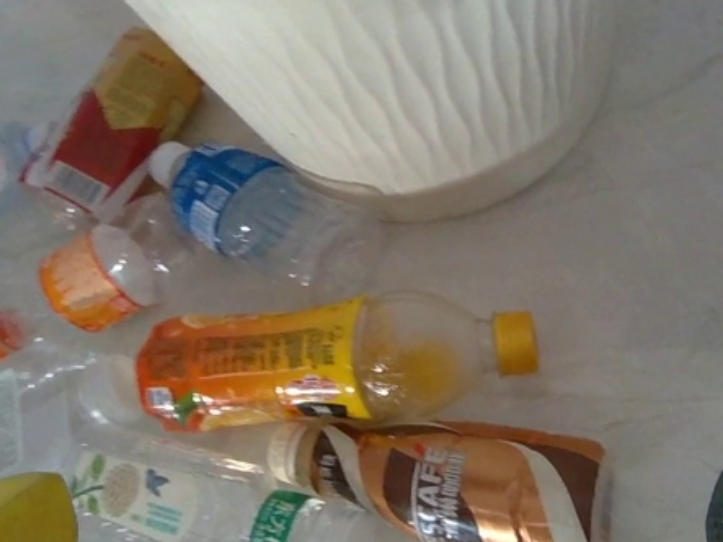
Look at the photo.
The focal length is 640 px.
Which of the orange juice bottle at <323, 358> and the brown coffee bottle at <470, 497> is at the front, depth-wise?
the brown coffee bottle
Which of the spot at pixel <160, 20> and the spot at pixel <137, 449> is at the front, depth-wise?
the spot at pixel <160, 20>
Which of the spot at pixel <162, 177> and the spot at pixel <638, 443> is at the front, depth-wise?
the spot at pixel <638, 443>
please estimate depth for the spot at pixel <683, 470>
I'd estimate 0.289m.
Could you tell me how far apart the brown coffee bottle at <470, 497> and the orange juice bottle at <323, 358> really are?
Around 0.092m.
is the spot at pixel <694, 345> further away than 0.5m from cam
Nope
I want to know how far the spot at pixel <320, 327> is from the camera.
I'd say 0.312m.
